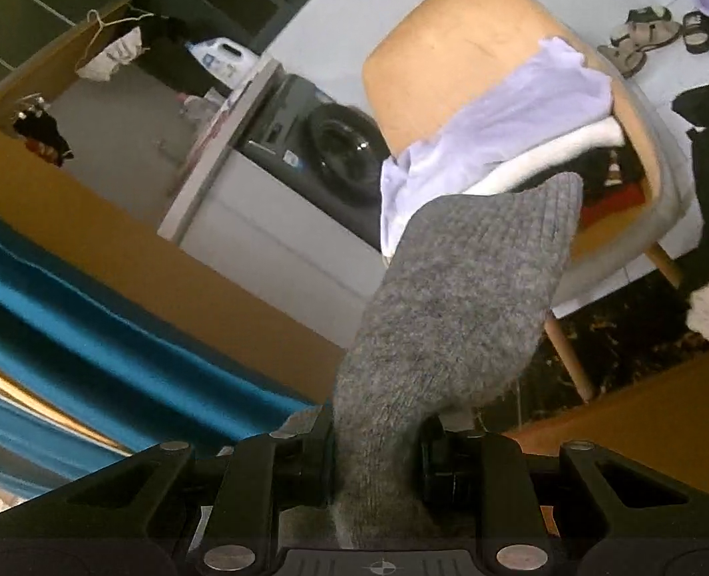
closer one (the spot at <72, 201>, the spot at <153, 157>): The spot at <72, 201>.
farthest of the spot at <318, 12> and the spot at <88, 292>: The spot at <318, 12>.
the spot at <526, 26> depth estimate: 0.835 metres.
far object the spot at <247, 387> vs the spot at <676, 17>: The spot at <676, 17>.
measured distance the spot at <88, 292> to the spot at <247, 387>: 0.434 metres.
